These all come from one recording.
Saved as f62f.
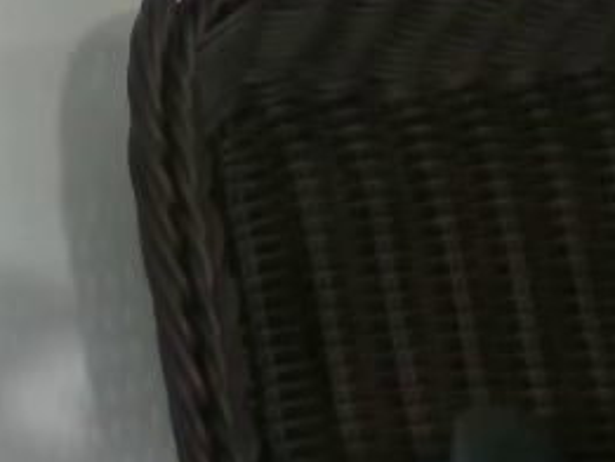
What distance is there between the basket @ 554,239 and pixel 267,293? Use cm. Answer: 9.5 cm.
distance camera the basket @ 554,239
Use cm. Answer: 46.3 cm.
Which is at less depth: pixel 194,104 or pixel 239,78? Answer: Pixel 194,104.
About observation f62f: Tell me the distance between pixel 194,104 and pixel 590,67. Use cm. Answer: 16.6 cm.
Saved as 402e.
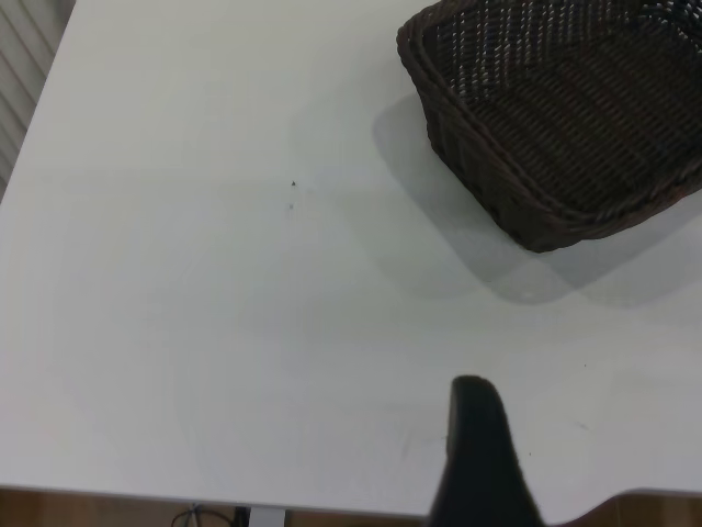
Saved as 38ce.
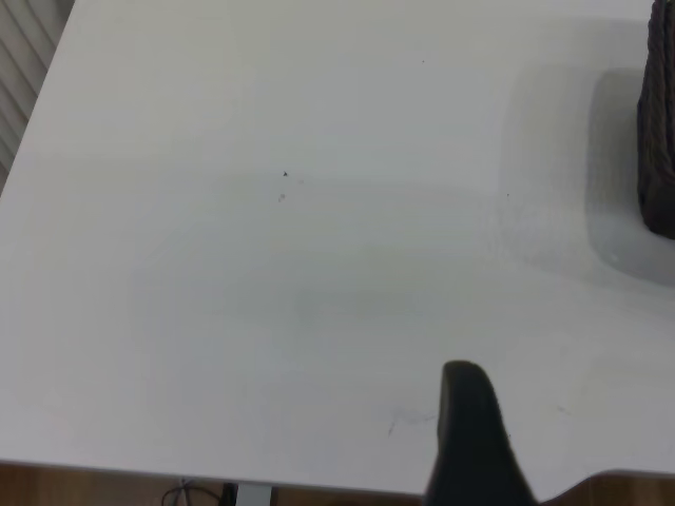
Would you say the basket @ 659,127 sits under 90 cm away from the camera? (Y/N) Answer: Y.
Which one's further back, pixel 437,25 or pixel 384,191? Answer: Pixel 437,25.
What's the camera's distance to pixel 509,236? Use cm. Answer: 48.5 cm.
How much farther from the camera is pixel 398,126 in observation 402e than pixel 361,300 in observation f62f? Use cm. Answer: 9.0 cm.
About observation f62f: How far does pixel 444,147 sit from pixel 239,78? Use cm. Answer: 7.3 cm.
